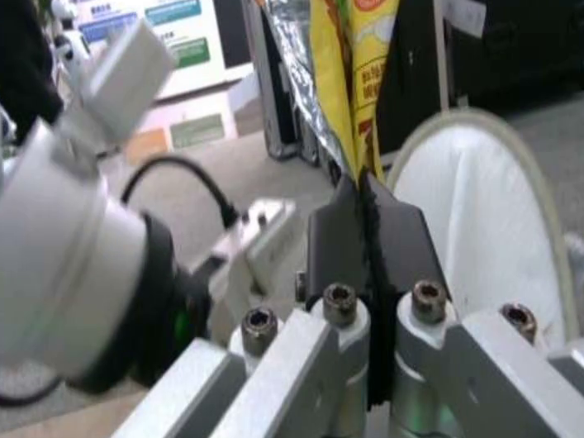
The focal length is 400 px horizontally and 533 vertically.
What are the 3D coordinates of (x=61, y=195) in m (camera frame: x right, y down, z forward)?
(-0.088, -0.007, 0.160)

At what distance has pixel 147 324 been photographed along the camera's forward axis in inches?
6.85

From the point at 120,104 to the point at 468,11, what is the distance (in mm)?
1547

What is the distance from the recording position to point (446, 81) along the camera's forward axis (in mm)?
1469

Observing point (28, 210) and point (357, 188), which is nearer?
point (357, 188)

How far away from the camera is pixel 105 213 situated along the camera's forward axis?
17.4cm

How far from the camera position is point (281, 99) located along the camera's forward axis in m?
1.928

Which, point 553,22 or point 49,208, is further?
point 553,22

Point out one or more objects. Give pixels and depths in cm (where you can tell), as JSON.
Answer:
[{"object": "slipper", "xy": [487, 215]}, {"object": "yellow wrapper", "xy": [355, 42], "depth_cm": 12.2}]

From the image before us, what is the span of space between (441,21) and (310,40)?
147.5cm

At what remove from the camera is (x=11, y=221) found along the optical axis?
0.150 meters

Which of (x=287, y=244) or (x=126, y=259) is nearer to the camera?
(x=126, y=259)

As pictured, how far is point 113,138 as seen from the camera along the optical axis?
0.173 metres

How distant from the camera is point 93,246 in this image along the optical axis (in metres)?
0.165

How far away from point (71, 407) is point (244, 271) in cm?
78.4

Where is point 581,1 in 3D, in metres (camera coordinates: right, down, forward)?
(1.239, -0.697, 1.577)

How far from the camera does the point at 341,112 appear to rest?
0.123 metres

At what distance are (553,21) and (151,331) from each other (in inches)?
75.40
